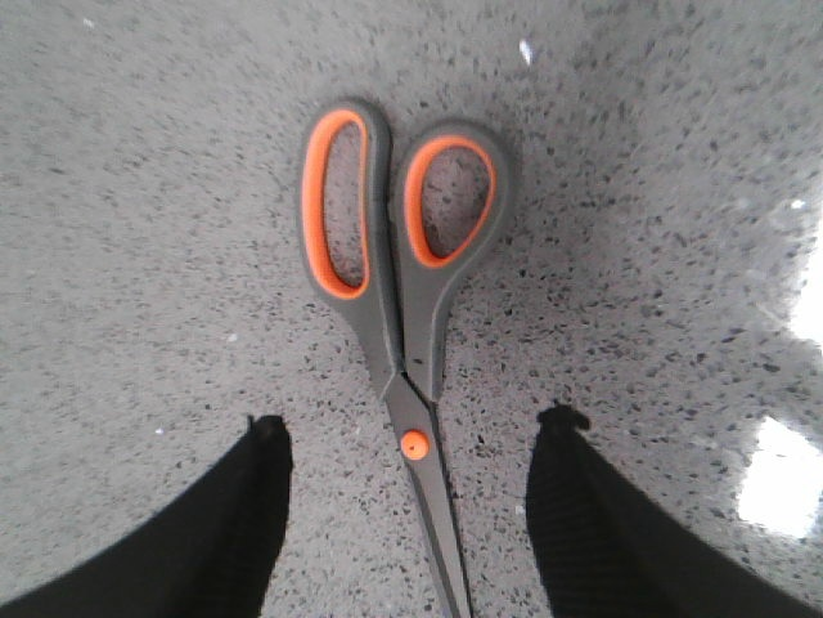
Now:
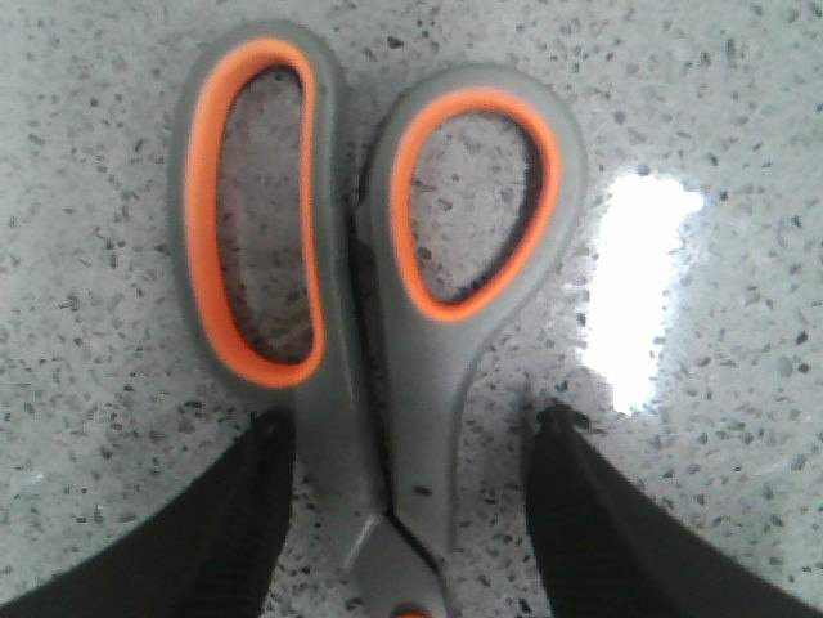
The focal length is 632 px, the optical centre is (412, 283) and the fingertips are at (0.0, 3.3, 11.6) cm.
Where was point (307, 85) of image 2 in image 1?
[363, 134]
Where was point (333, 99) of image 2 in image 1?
[377, 141]
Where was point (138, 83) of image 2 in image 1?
[290, 126]
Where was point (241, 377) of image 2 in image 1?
[328, 293]
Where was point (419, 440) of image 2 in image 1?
[419, 333]
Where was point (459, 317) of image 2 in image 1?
[441, 265]
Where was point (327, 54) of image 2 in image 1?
[376, 116]
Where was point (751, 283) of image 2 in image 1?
[627, 257]
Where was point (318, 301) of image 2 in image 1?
[366, 253]
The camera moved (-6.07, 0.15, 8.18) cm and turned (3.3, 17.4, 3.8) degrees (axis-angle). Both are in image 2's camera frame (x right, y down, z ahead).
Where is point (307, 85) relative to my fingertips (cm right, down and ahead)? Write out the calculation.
In image 1: (363, 134)
Lens distortion: small
With the camera's turn undone = (363, 134) rotated by (-3.3, -17.4, -3.8) degrees = (151, 173)
Shift in x = 151 - 307 = -156 px
Pixels from centre = 151 - 412 = -261 px
Depth = (focal length * move right - pixels from centre * move ahead) / shift = (632 * (-6.07) - (-261) * 8.18) / (-156) = (-3836.24 - (-2134.98)) / (-156) = -1701.26 / (-156) = 10.9 cm
Right of the camera = (x - centre x) * depth / focal length = (307 - 412) * 10.9 / 632 = -1.8 cm
Down from the camera = (y - centre y) * depth / focal length = (85 - 283) * 10.9 / 632 = -3.4 cm
Offset = (right, down, depth) - fingertips = (-1.8, -3.4, 10.9) - (0.0, 3.3, 11.6) = (-1.8, -6.7, -0.7) cm
If I closed now, would that point be between the fingertips? no
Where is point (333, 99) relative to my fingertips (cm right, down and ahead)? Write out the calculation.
In image 1: (377, 141)
Lens distortion: small
With the camera's turn undone = (377, 141) rotated by (-3.3, -17.4, -3.8) degrees = (168, 180)
Shift in x = 168 - 333 = -165 px
Pixels from centre = 168 - 412 = -244 px
Depth = (focal length * move right - pixels from centre * move ahead) / shift = (632 * (-6.07) - (-244) * 8.18) / (-165) = (-3836.24 - (-1995.92)) / (-165) = -1840.32 / (-165) = 11.2 cm
Right of the camera = (x - centre x) * depth / focal length = (333 - 412) * 11.2 / 632 = -1.4 cm
Down from the camera = (y - centre y) * depth / focal length = (99 - 283) * 11.2 / 632 = -3.3 cm
Offset = (right, down, depth) - fingertips = (-1.4, -3.3, 11.2) - (0.0, 3.3, 11.6) = (-1.4, -6.6, -0.4) cm
If I closed now, would that point be between the fingertips? no
